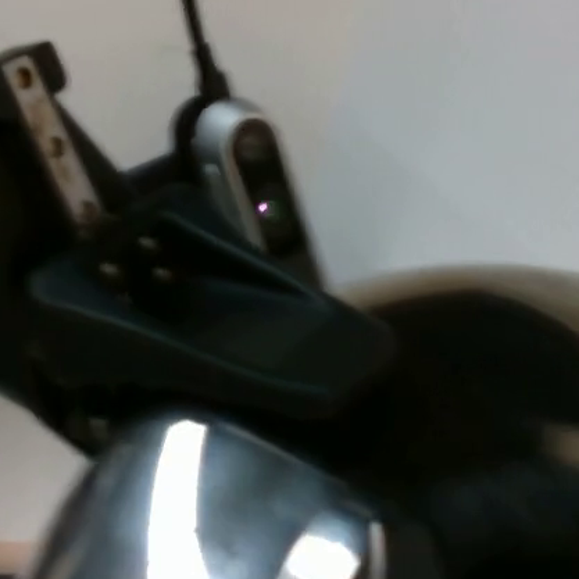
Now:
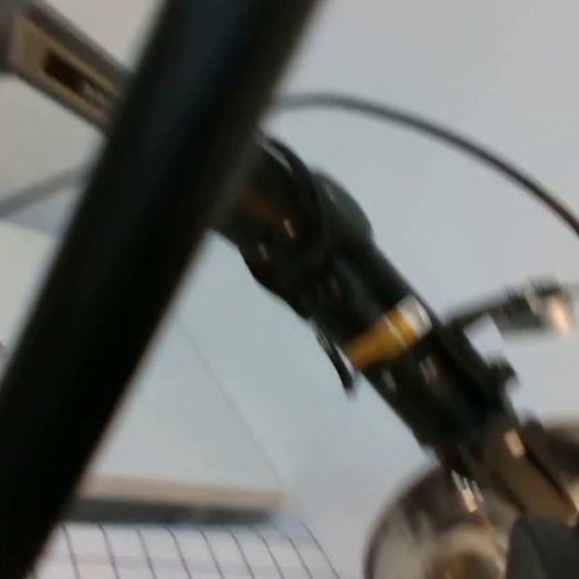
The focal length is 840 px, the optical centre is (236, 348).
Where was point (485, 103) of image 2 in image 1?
out of view
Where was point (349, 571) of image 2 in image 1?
out of view
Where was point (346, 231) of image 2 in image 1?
moved
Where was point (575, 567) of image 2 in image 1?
on the gripper
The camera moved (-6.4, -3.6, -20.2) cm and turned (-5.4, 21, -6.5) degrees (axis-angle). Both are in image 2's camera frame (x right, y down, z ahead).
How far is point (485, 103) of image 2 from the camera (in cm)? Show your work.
Same point in image 1: out of view, so can't triangulate
Estimated depth ≈ 84.6 cm
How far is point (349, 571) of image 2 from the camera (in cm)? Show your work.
Same point in image 1: out of view, so can't triangulate
Estimated depth ≈ 91.1 cm
